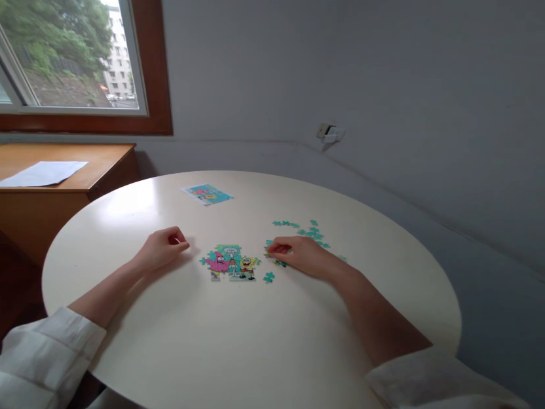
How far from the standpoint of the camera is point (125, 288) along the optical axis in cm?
24.4

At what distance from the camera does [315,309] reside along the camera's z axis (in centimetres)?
34.3

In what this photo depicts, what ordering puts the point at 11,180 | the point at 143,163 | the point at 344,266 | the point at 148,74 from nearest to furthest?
the point at 344,266
the point at 11,180
the point at 148,74
the point at 143,163

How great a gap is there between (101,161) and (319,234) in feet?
3.124

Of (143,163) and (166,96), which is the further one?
(143,163)

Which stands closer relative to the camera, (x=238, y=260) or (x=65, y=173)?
(x=238, y=260)

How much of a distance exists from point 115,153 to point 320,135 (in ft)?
3.649

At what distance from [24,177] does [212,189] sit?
70.6 cm

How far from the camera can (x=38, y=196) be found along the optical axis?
0.502 metres

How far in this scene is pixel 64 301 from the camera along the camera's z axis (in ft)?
0.748

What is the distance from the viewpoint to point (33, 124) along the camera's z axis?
2.966 feet

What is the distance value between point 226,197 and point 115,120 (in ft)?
3.554

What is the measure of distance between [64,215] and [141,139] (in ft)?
2.744

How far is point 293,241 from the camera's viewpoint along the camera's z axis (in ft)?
1.208

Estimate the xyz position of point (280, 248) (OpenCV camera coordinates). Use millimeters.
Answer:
(11, 106, 402)

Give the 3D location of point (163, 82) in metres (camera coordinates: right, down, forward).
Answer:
(-0.567, -0.868, 1.012)

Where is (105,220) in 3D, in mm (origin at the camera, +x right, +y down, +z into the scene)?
(-376, 50, 395)

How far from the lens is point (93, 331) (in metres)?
0.185

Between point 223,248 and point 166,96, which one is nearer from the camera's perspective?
point 223,248

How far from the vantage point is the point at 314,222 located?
56.9 centimetres

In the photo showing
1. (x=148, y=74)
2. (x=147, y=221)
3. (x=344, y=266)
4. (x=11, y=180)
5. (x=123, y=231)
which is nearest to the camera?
(x=344, y=266)

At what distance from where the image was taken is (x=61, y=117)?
0.935 metres

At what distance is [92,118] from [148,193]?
1.031 meters
